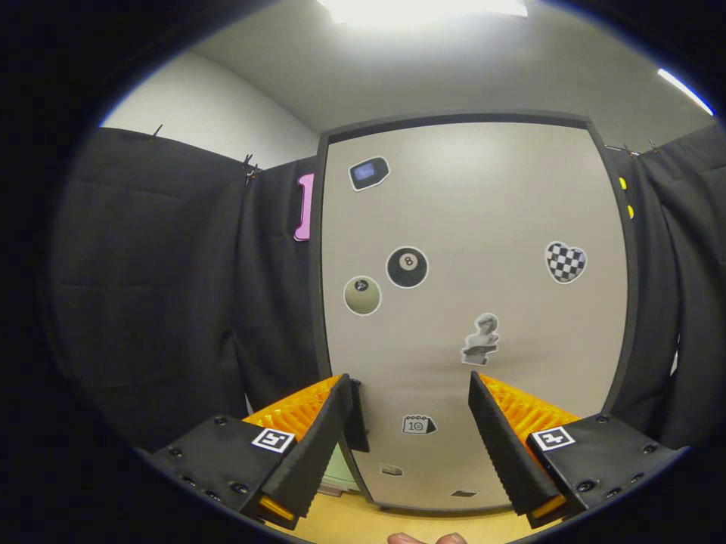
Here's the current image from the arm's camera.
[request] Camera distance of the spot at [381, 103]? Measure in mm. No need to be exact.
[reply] Approx. 1902 mm
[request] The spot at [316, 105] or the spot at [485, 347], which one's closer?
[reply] The spot at [485, 347]
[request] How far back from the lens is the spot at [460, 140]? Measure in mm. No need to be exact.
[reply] Approx. 239 mm
